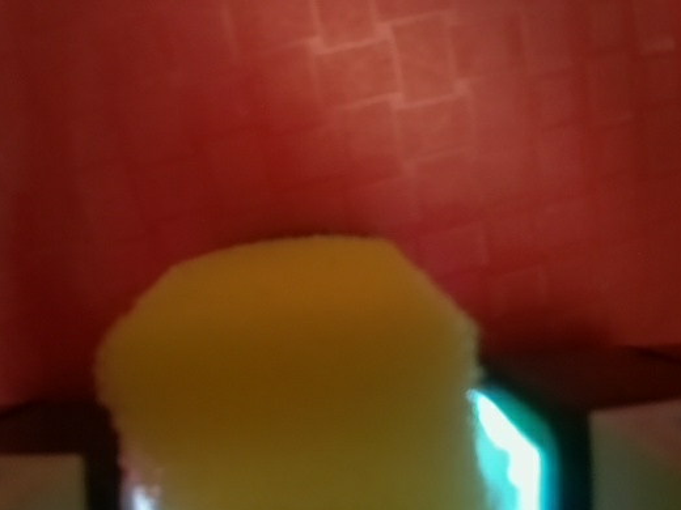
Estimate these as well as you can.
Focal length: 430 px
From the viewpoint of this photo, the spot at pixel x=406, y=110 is 6.1 cm away.
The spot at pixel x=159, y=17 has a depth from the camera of 5.5 cm.
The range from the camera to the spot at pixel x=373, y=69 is 5.9 cm.
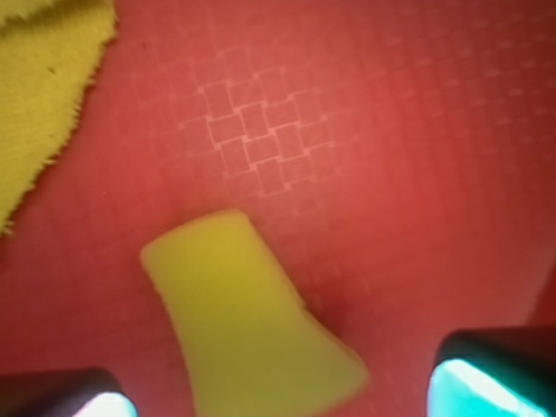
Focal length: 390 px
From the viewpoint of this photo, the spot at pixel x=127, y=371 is 11.5 cm away.
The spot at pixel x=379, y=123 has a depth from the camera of 12.8 cm.
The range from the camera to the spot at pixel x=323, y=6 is 12.6 cm.
